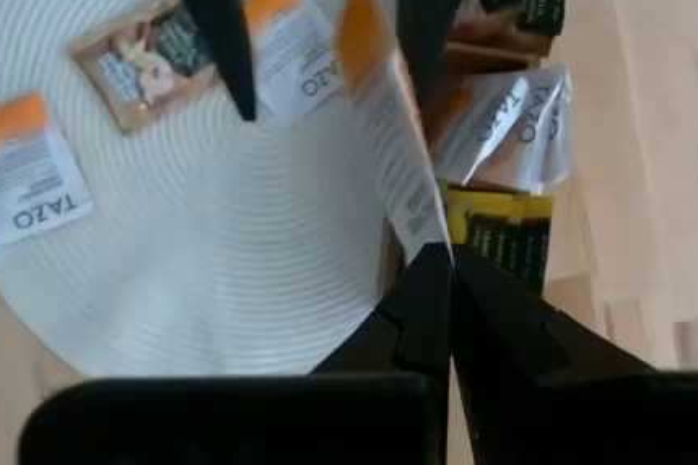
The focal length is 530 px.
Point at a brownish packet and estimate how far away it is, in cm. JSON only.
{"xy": [143, 59], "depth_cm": 32.3}
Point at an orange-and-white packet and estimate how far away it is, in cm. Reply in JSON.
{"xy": [13, 173], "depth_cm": 31.2}
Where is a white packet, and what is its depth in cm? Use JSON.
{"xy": [292, 31], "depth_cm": 33.5}
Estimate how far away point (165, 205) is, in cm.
32.2
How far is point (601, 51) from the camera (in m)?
0.364
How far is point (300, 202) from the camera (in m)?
0.332
